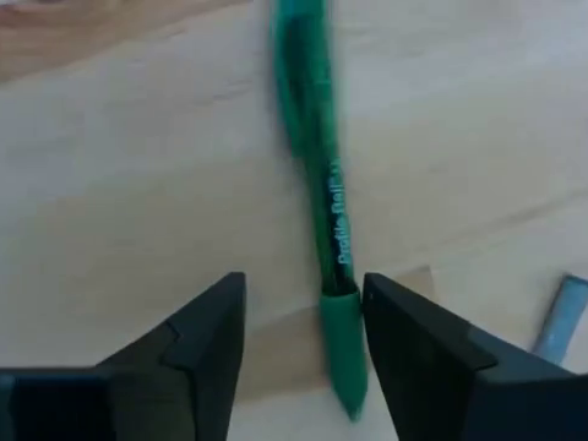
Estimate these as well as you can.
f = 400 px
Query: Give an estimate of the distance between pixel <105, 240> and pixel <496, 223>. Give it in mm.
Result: 115 millimetres
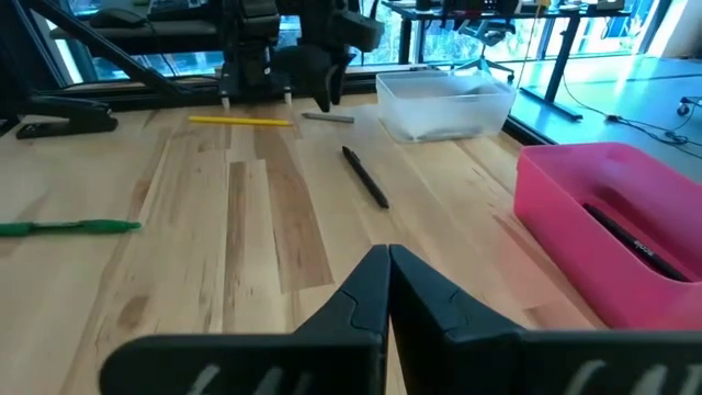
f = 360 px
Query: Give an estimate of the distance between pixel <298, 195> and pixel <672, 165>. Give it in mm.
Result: 2799 millimetres
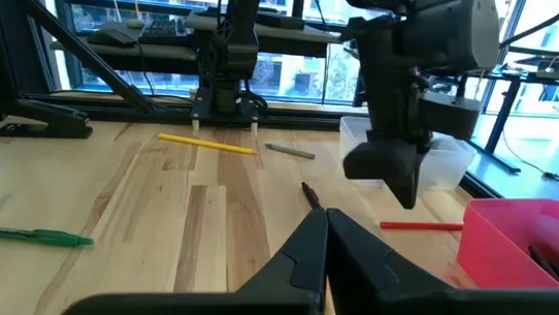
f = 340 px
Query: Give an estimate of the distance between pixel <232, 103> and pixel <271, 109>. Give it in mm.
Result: 92 millimetres
